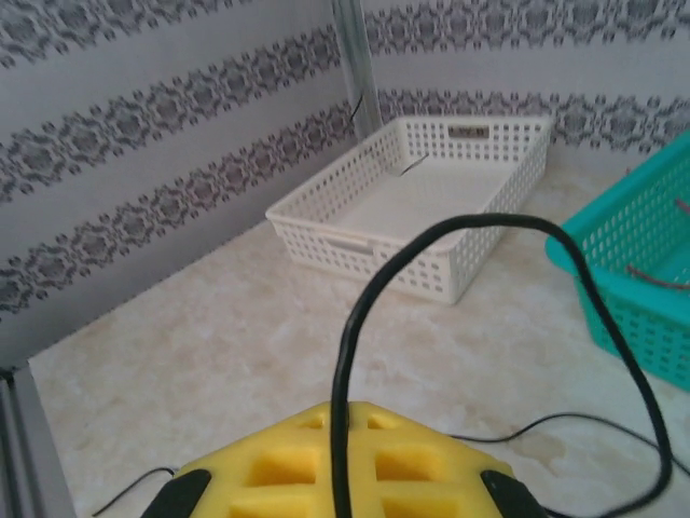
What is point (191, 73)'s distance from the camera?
2.028 feet

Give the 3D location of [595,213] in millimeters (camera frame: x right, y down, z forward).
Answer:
(201, -40, 337)

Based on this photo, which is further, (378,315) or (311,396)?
(378,315)

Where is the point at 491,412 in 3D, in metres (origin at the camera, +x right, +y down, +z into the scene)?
(0.115, 0.118, 0.333)

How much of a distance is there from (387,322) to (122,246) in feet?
1.398

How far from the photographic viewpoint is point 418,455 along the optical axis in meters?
0.071

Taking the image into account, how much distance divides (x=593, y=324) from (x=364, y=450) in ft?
1.086

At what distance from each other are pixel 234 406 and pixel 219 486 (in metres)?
0.361

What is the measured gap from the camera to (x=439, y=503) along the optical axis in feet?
0.191

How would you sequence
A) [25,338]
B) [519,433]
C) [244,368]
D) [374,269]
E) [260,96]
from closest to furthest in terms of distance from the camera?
[519,433]
[244,368]
[374,269]
[25,338]
[260,96]

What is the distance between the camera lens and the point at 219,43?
0.632 m

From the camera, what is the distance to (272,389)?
1.323 ft

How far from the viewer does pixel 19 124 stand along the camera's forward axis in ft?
1.661

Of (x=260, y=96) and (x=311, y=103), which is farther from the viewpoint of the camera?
(x=311, y=103)

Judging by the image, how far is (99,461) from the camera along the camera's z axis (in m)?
0.377

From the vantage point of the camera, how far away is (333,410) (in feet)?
0.264

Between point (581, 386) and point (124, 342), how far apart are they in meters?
0.492
